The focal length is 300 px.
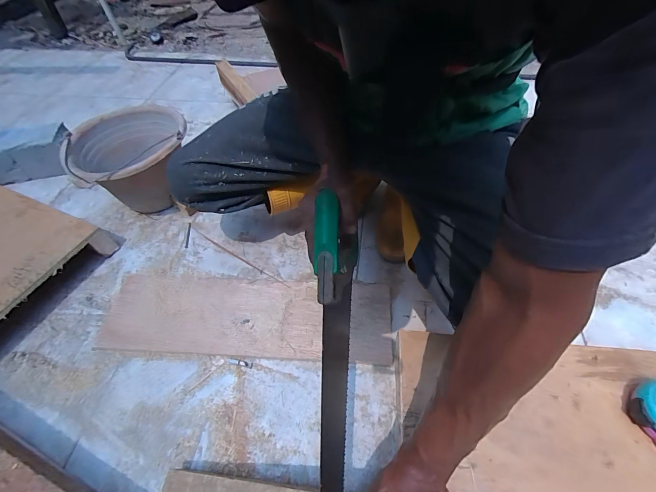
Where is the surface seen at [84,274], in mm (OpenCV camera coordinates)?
(-509, 60, 638)

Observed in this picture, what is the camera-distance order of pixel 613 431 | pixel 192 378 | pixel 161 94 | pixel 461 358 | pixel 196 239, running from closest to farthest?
pixel 461 358, pixel 613 431, pixel 192 378, pixel 196 239, pixel 161 94

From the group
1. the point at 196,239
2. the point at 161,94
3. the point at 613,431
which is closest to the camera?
the point at 613,431

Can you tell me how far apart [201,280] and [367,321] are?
34.7cm

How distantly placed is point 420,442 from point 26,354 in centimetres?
69.3

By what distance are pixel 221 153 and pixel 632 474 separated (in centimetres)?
69.7

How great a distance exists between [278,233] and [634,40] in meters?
0.619

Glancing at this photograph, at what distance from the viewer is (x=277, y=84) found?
1.199m

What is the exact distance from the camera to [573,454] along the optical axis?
38.5 centimetres

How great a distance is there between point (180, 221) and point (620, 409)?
85.4 centimetres

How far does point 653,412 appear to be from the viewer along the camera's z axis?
37.2 centimetres

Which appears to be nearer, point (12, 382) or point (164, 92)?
point (12, 382)

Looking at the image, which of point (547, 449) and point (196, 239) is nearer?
point (547, 449)

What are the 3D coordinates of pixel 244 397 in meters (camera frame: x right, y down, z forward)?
(-0.136, 0.247, 0.498)

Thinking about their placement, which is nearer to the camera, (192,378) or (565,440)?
(565,440)

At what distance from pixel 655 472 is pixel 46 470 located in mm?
761

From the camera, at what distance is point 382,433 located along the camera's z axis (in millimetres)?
460

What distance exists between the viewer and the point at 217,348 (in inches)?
20.83

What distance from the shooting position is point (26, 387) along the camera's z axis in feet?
1.701

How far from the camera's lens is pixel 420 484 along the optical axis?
0.312 meters

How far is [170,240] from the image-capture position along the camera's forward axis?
700 mm

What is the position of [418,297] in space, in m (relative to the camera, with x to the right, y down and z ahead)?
(0.174, 0.099, 0.585)

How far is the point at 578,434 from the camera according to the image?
0.399 m
